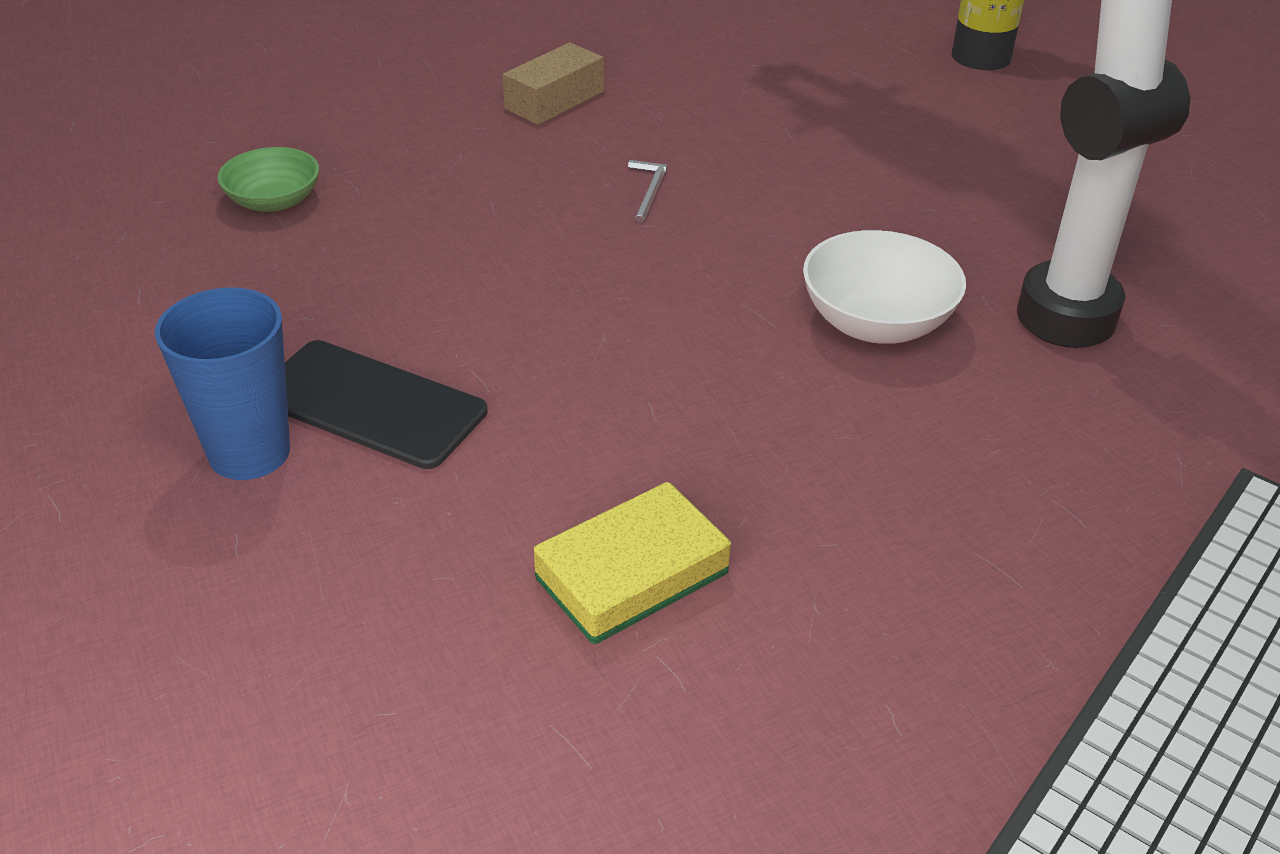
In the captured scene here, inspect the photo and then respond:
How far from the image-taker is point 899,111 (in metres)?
1.281

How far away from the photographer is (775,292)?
1.059 meters

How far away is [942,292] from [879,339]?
0.263 feet

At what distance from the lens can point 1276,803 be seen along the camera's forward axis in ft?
2.292

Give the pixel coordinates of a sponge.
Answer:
(631, 561)

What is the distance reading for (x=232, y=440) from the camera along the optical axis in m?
0.863

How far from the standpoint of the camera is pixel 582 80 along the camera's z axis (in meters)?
1.269

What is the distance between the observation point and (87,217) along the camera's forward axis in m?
1.124

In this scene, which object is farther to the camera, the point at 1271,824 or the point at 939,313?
the point at 939,313

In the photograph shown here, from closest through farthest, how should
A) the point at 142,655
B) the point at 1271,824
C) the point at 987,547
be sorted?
the point at 1271,824 < the point at 142,655 < the point at 987,547

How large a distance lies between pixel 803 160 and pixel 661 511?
49.3 centimetres

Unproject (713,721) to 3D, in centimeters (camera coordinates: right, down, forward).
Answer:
(4.1, 16.4, 75.2)

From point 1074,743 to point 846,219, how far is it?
540mm

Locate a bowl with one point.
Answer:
(883,285)

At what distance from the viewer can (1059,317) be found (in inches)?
39.12

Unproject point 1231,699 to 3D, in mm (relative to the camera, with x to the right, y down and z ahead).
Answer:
(328, 151, 749)

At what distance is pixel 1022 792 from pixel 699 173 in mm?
647

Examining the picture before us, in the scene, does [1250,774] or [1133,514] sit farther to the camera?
[1133,514]

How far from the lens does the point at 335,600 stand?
0.815m
